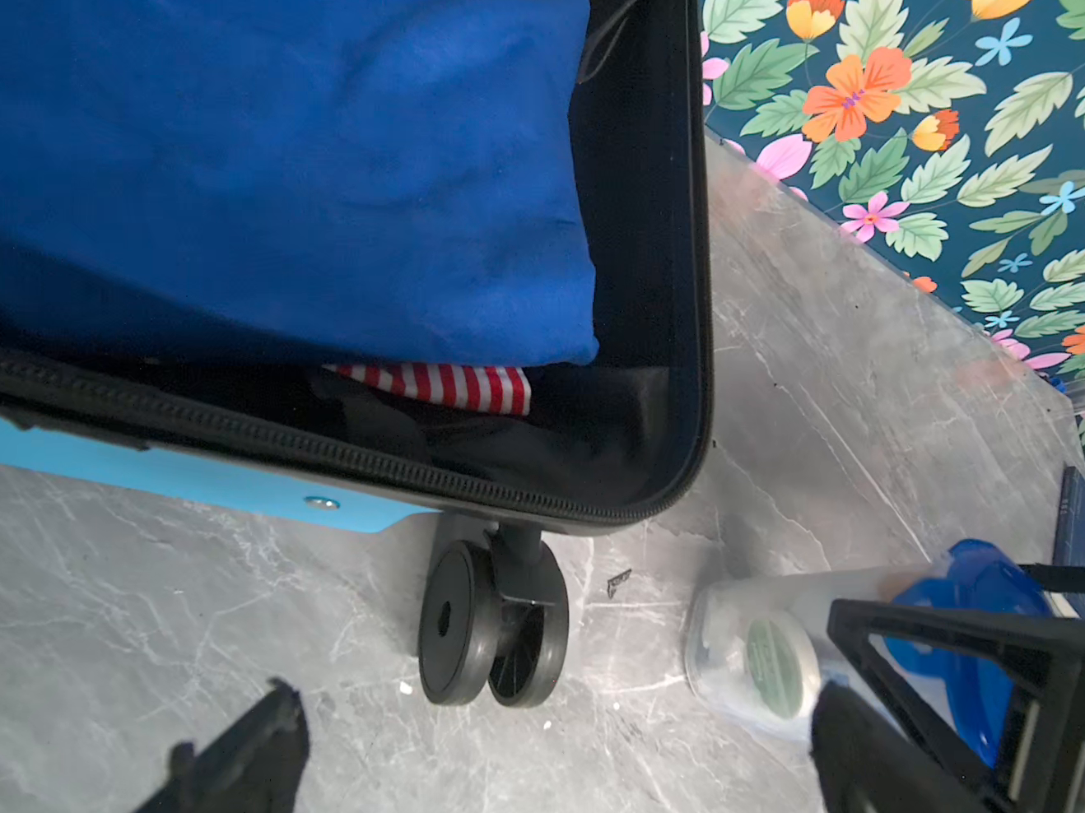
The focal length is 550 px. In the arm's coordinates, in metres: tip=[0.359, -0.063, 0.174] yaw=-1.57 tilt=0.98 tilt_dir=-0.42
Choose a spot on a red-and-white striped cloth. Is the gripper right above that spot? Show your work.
Red-and-white striped cloth: at (474, 388)
Where the gripper would land: (353, 687)
Offset right in the image ~ 0.016 m
Offset up in the image ~ 0.097 m
Image right, in the arm's axes = (cos(yaw), sin(yaw)) = (cos(-1.57), sin(-1.57)) = (0.001, -1.000)
Image up, in the arm's axes = (-sin(yaw), cos(yaw)) = (1.000, 0.001)
Move = offset right * image right + offset up * image up = 0.016 * (0.001, -1.000) + 0.097 * (1.000, 0.001) = (0.097, -0.016) m
Target = tip + move = (0.359, -0.063) + (0.097, -0.016) = (0.456, -0.079) m
Distance to move = sqrt(0.097**2 + (-0.016)**2) = 0.098 m
Lined up (within 0.02 m)? 0.098 >= 0.02, so no
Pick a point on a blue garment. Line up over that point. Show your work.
Blue garment: at (172, 131)
Where the gripper would land: (353, 687)
Offset right in the image ~ -0.092 m
Offset up in the image ~ 0.155 m
Image right, in the arm's axes = (cos(yaw), sin(yaw)) = (cos(-1.57), sin(-1.57)) = (0.001, -1.000)
Image up, in the arm's axes = (-sin(yaw), cos(yaw)) = (1.000, 0.001)
Move = offset right * image right + offset up * image up = -0.092 * (0.001, -1.000) + 0.155 * (1.000, 0.001) = (0.155, 0.092) m
Target = tip + move = (0.359, -0.063) + (0.155, 0.092) = (0.514, 0.029) m
Distance to move = sqrt(0.155**2 + 0.092**2) = 0.180 m
Already lined up (within 0.02 m)? 0.180 >= 0.02, so no
